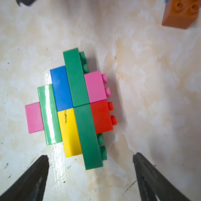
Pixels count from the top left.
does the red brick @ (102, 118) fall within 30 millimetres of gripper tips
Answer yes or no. no
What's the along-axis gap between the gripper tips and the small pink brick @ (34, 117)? Approx. 4.6 centimetres.
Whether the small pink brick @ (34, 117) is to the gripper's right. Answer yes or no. no
